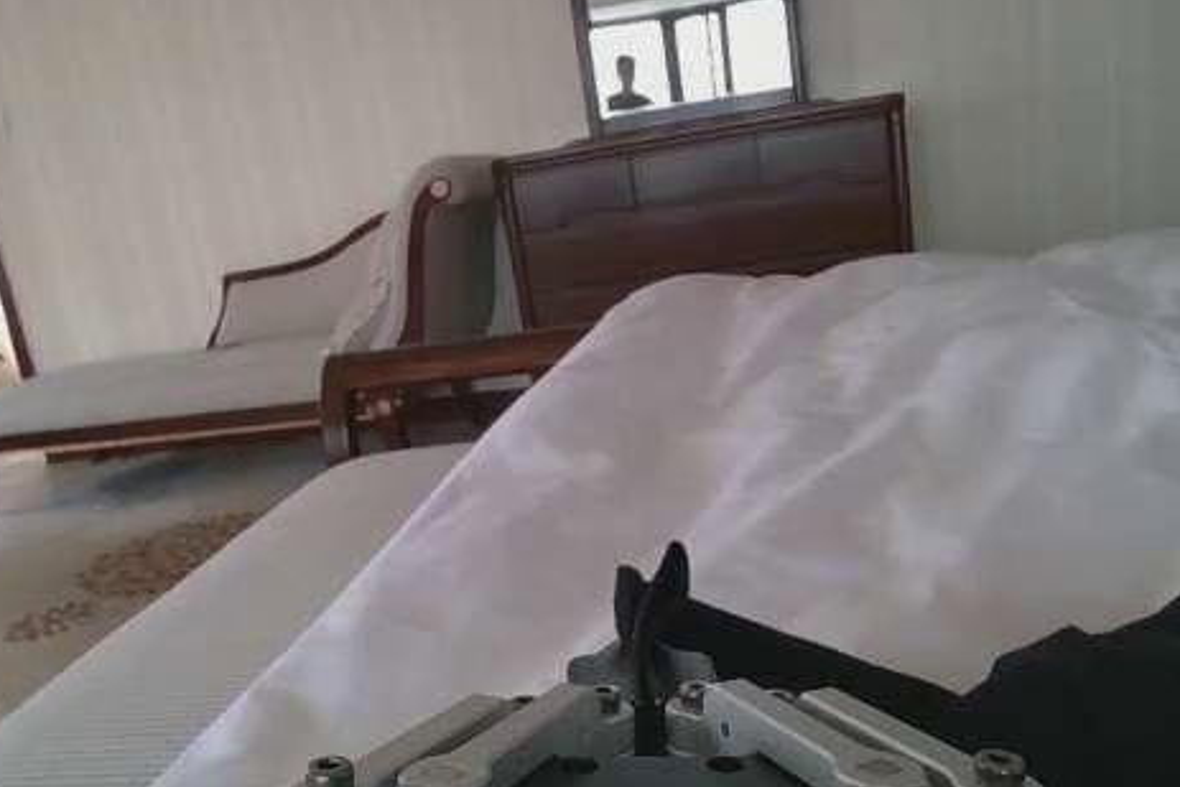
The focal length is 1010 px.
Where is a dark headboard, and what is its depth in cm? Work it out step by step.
Pixel: (786, 192)
Edge pixels: (511, 246), (905, 171)
Span in pixels = sqrt((905 - 511)^2 + (246 - 171)^2) = 401 px
Actual span ≈ 112.6 cm
Distance = focal length * actual span / span in pixels = 1010 * 112.6 / 401 = 283.6 cm
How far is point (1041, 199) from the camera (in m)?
3.133
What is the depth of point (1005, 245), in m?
3.188
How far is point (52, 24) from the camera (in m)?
3.513
